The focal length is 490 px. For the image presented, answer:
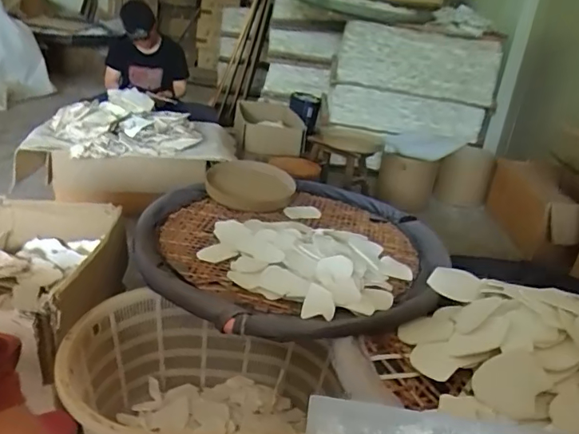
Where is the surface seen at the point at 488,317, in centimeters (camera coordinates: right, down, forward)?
(41.5, 21.1, 101.9)

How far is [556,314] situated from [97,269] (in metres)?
1.160

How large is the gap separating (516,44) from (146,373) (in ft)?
6.572

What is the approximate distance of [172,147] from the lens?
2.277m

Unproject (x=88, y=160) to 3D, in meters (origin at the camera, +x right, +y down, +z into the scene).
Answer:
(-0.895, -0.251, 2.174)

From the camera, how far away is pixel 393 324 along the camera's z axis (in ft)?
3.512

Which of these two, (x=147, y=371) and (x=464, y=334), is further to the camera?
(x=147, y=371)

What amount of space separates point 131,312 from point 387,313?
1.959ft

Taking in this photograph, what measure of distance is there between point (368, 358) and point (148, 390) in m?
0.572

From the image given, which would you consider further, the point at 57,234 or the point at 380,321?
the point at 57,234

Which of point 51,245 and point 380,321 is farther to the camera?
point 51,245

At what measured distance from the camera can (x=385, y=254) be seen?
4.464ft

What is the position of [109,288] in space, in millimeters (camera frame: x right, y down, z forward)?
(-519, 206, 1410)

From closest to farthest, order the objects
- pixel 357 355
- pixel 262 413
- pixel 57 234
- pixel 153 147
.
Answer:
pixel 357 355
pixel 262 413
pixel 57 234
pixel 153 147

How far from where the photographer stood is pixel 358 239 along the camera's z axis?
141.5cm

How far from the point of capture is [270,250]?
129.1cm

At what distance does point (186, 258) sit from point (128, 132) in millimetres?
1297

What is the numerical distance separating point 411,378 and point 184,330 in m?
0.585

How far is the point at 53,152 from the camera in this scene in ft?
7.107

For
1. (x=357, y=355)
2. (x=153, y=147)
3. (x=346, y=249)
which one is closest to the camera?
(x=357, y=355)

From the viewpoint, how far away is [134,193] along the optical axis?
2.106 metres

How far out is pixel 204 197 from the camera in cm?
175.0

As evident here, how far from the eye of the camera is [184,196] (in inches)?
67.10
